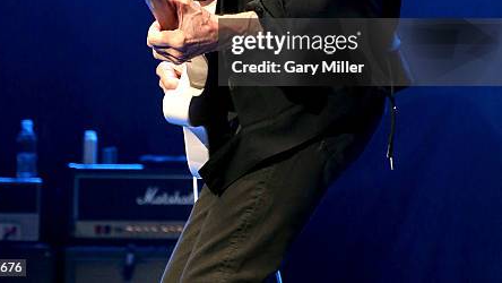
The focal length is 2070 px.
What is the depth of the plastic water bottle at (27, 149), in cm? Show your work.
Endpoints: (26, 118), (26, 179)
Physical span ~ 26.0 cm
Span in pixels = 179 - 118 = 61 px
Distance = focal length * physical span / span in pixels = 2070 * 26.0 / 61 = 882.3 cm
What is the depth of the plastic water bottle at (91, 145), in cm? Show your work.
Endpoints: (90, 129), (90, 165)
Physical span ~ 14.9 cm
Span in pixels = 165 - 129 = 36 px
Distance = focal length * physical span / span in pixels = 2070 * 14.9 / 36 = 856.8 cm
